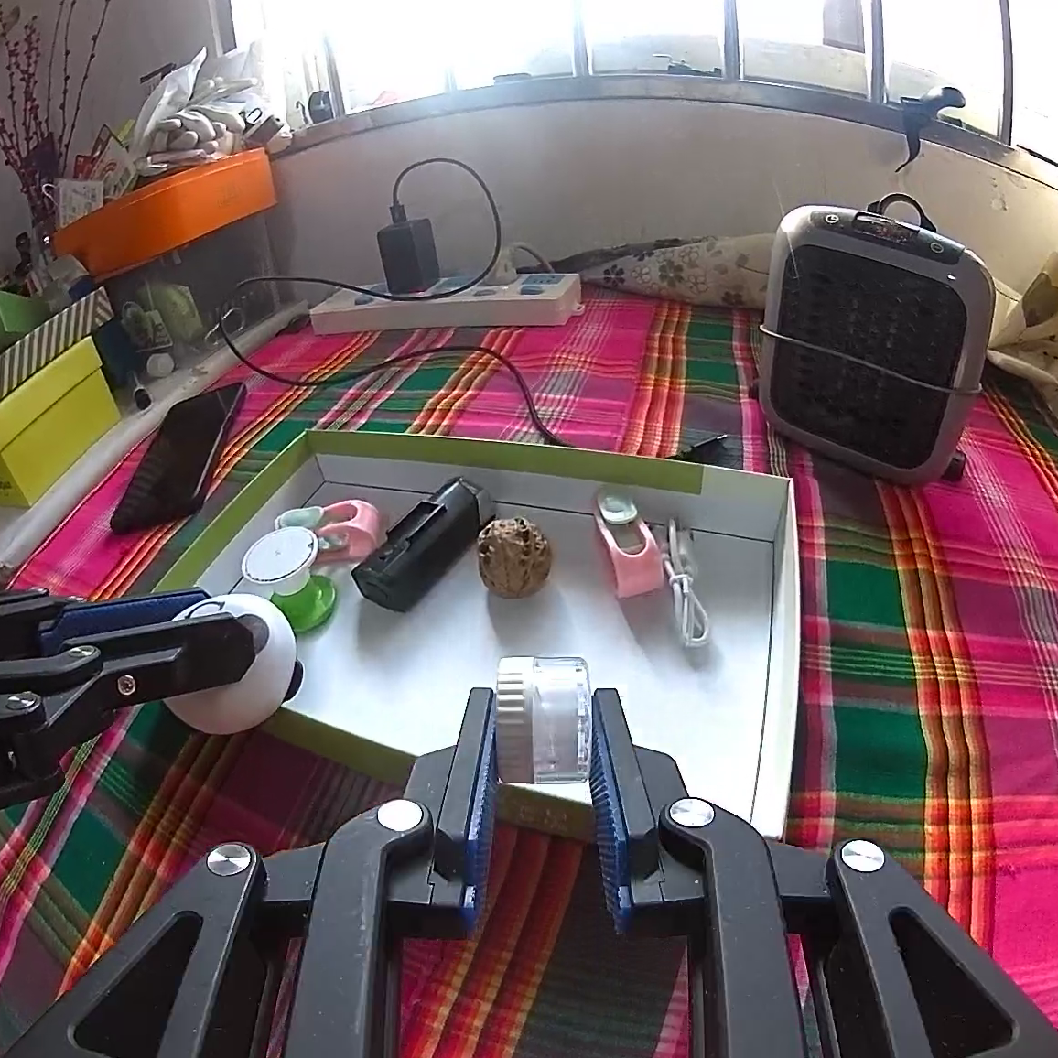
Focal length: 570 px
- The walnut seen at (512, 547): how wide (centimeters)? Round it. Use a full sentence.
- For the walnut seen at (512, 547), the width is 3 cm.
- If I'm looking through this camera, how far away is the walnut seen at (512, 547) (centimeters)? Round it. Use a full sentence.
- The walnut seen at (512, 547) appears at a camera distance of 21 cm.
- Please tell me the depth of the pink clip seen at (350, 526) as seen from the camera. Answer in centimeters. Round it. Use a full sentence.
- The distance from the camera to the pink clip seen at (350, 526) is 24 cm.
